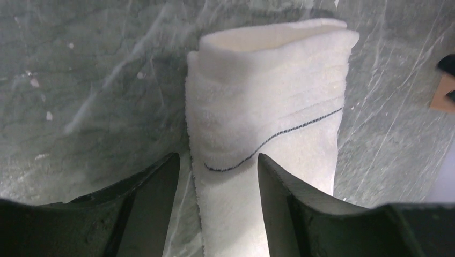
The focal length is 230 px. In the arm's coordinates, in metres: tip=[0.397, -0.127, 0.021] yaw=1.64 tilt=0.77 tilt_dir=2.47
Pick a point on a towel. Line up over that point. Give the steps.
Towel: at (266, 85)
Spot straight below the gripper: (217, 157)
Error right in the picture ≈ 0.033 m
Error up in the picture ≈ 0.044 m
Picture right, in the arm's axes = (cos(yaw), sin(yaw)) = (cos(1.64), sin(1.64)) = (-0.069, 0.998)
Picture up, in the arm's axes = (-sin(yaw), cos(yaw)) = (-0.998, -0.069)
Move = error right · picture right + error up · picture up = 0.033 · (-0.069, 0.998) + 0.044 · (-0.998, -0.069) = (-0.046, 0.030) m
New position = tip + move = (0.397, -0.127) + (-0.046, 0.030) = (0.351, -0.097) m
Length of the move = √((-0.046)² + 0.030²) = 0.055 m
Already lined up (within 0.02 m)? 0.055 ≥ 0.02, so no
